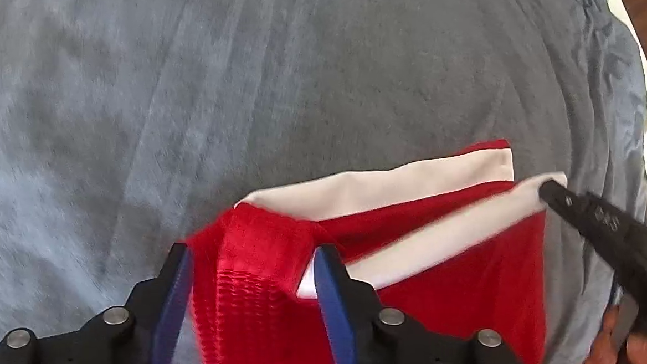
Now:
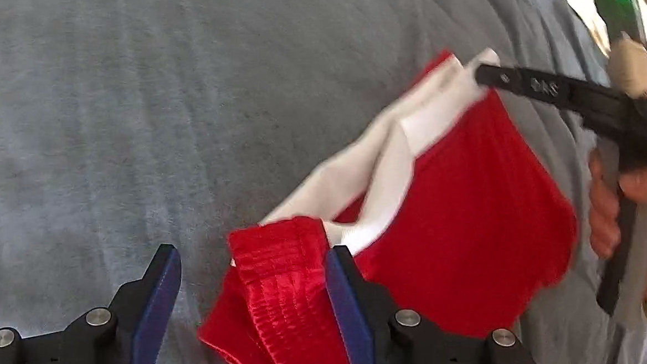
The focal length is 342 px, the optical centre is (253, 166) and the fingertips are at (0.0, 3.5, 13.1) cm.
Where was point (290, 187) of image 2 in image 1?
[312, 176]
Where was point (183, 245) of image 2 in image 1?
[203, 170]
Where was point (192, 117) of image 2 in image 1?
[262, 80]
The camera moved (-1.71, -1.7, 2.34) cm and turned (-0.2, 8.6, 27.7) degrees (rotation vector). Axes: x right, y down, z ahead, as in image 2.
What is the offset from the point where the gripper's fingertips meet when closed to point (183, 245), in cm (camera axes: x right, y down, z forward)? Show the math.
In image 1: (203, 170)
Lens distortion: small
Without the rotation = (203, 170) rotated by (0.2, -8.6, -27.7) degrees = (159, 205)
Disparity in y = 205 - 245 = -40 px
Pixels from centre = 205 - 166 = 39 px
Depth = (focal length · move down - pixels from centre · move ahead) / disparity = (342 · (-1.7) - 39 · 2.34) / (-40) = (-581.4 - 91.26) / (-40) = -672.66 / (-40) = 16.8 cm
Right of the camera ≈ -3.6 cm
Down from the camera ≈ 4.0 cm
From the fingertips = (right, down, depth) - fingertips = (-3.6, 4.0, 16.8) - (0.0, 3.5, 13.1) = (-3.6, 0.5, 3.7) cm
Between the fingers? no
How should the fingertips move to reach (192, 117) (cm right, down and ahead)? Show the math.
In image 1: (262, 80)
Lens distortion: small
Without the rotation = (262, 80) rotated by (0.2, -8.6, -27.7) degrees = (170, 95)
Disparity in x = 170 - 192 = -22 px
Pixels from centre = 170 - 253 = -83 px
Depth = (focal length · move right - pixels from centre · move ahead) / disparity = (342 · (-1.71) - (-83) · 2.34) / (-22) = (-584.82 - (-194.22)) / (-22) = -390.6 / (-22) = 17.8 cm
Right of the camera = (x - centre x) · depth / focal length = (192 - 253) · 17.8 / 342 = -3.2 cm
Down from the camera = (y - centre y) · depth / focal length = (117 - 166) · 17.8 / 342 = -2.6 cm
From the fingertips = (right, down, depth) - fingertips = (-3.2, -2.6, 17.8) - (0.0, 3.5, 13.1) = (-3.2, -6.1, 4.7) cm
Between the fingers? no
